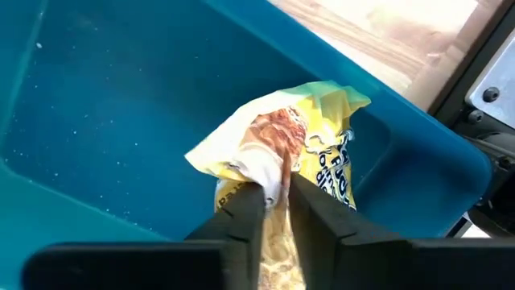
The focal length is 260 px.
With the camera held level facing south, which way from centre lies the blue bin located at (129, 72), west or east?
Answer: East
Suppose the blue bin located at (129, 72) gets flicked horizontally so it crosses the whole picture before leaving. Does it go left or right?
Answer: Right
